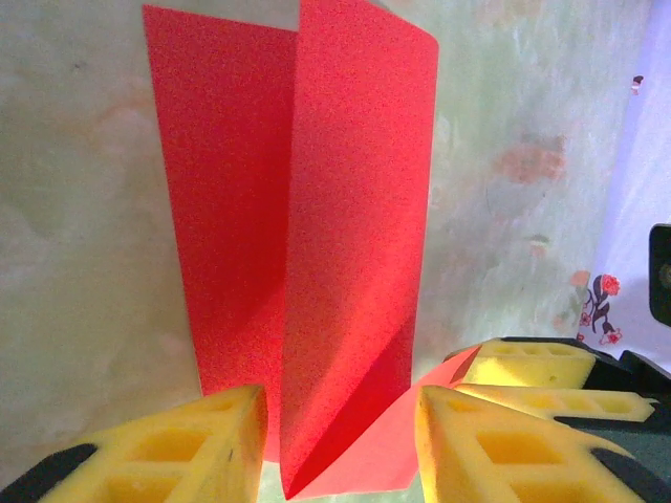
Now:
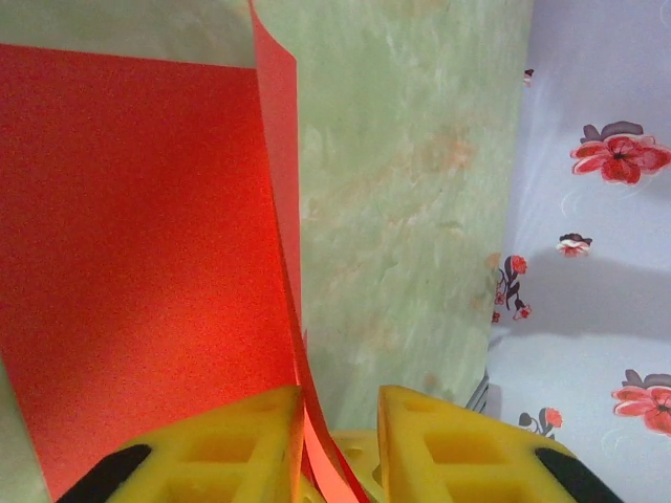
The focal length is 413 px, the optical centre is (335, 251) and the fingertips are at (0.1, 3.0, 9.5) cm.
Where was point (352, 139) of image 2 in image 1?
[474, 132]
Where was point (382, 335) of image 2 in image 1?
[478, 336]
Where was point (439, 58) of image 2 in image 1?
[557, 56]
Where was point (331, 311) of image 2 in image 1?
[439, 303]
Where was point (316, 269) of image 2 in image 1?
[432, 258]
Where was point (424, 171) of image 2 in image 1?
[531, 172]
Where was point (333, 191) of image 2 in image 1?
[454, 182]
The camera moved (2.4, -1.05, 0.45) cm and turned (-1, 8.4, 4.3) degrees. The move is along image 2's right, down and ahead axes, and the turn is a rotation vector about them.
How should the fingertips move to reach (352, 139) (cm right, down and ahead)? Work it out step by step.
Match in image 1: (474, 132)
Lens distortion: small
Without the rotation = (474, 132) rotated by (1, -8.4, -4.3) degrees = (401, 121)
Parallax in x = 401 - 352 = 49 px
Pixels from centre = 401 - 335 = 66 px
Depth = (focal length × move right - pixels from centre × move ahead) / parallax = (413 × 2.4 - 66 × 0.45) / 49 = (991.2 - 29.7) / 49 = 961.5 / 49 = 19.6 cm
Right of the camera = (x - centre x) × depth / focal length = (352 - 335) × 19.6 / 413 = 0.8 cm
Down from the camera = (y - centre y) × depth / focal length = (139 - 251) × 19.6 / 413 = -5.3 cm
From the fingertips = (right, down, depth) - fingertips = (0.8, -5.3, 19.6) - (0.1, 3.0, 9.5) = (0.7, -8.3, 10.1) cm
Is that point where the fingertips would close? no
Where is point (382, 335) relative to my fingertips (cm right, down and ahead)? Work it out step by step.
Match in image 1: (478, 336)
Lens distortion: small
Without the rotation = (478, 336) rotated by (1, -8.4, -4.3) degrees = (418, 317)
Parallax in x = 418 - 382 = 36 px
Pixels from centre = 418 - 335 = 83 px
Depth = (focal length × move right - pixels from centre × move ahead) / parallax = (413 × 2.4 - 83 × 0.45) / 36 = (991.2 - 37.35) / 36 = 953.85 / 36 = 26.5 cm
Right of the camera = (x - centre x) × depth / focal length = (382 - 335) × 26.5 / 413 = 3.0 cm
Down from the camera = (y - centre y) × depth / focal length = (335 - 251) × 26.5 / 413 = 5.4 cm
From the fingertips = (right, down, depth) - fingertips = (3.0, 5.4, 26.5) - (0.1, 3.0, 9.5) = (2.9, 2.4, 17.0) cm
Is that point where the fingertips would close? no
